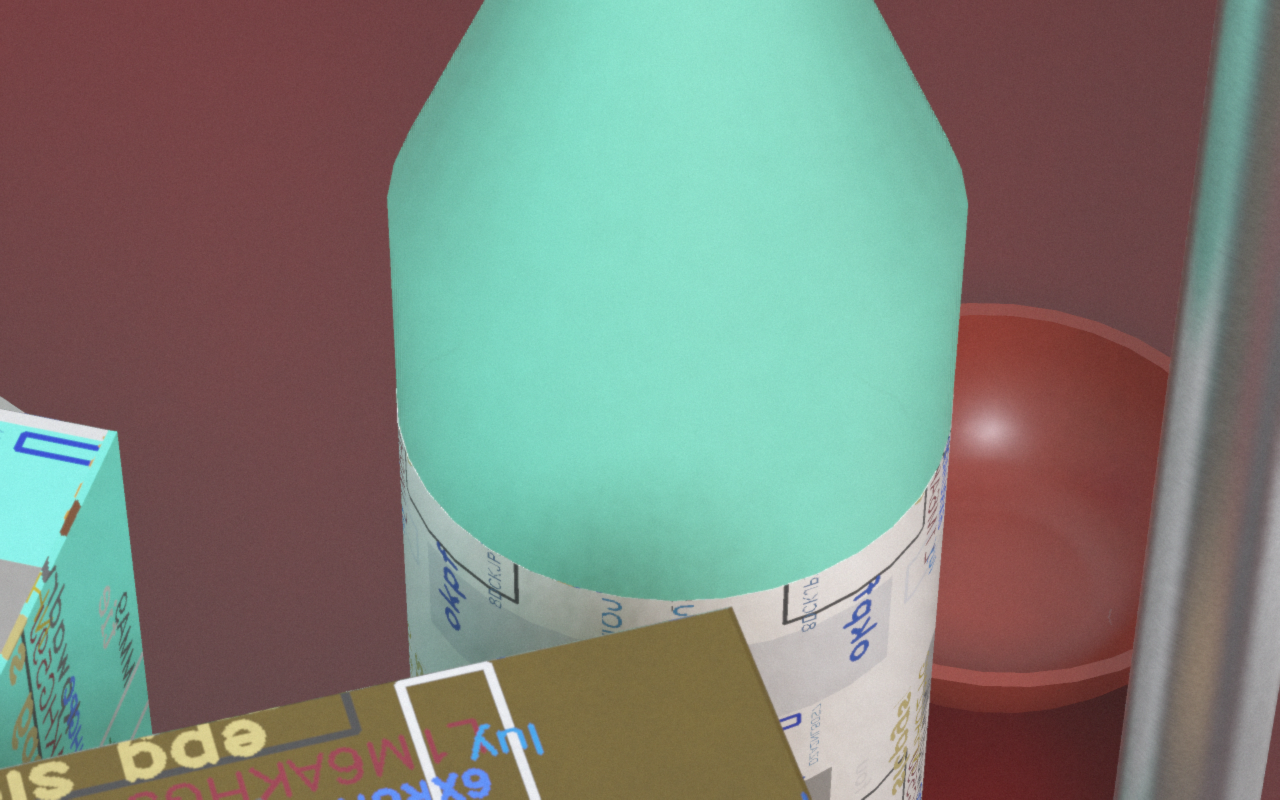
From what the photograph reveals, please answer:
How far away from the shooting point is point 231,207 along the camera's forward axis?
84.8 centimetres

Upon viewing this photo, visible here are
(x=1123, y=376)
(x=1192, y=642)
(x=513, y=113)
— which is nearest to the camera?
(x=513, y=113)

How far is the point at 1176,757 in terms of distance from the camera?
24.68 inches

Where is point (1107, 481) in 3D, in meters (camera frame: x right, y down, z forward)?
(0.083, 0.014, 0.787)

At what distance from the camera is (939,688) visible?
0.73m

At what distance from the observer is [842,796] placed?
62.1cm

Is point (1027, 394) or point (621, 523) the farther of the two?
point (1027, 394)

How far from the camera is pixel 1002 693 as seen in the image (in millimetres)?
729

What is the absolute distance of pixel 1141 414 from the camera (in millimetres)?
783

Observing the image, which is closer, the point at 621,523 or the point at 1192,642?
the point at 621,523

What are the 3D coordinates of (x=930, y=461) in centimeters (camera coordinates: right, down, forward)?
(3.9, 0.8, 59.0)

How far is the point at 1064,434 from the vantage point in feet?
2.59

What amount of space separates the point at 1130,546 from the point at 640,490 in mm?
233

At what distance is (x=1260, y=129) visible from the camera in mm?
541

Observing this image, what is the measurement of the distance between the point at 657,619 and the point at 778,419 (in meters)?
0.04

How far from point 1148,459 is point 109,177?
0.21 meters

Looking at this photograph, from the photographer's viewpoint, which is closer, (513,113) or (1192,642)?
(513,113)

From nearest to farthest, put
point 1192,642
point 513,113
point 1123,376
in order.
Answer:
point 513,113, point 1192,642, point 1123,376

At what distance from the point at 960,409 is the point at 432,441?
0.23 m

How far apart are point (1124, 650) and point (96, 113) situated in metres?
0.24

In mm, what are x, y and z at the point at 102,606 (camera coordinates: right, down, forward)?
(-66, 25, 543)

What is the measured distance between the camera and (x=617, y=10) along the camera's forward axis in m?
0.53

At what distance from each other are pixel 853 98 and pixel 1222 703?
0.389 feet
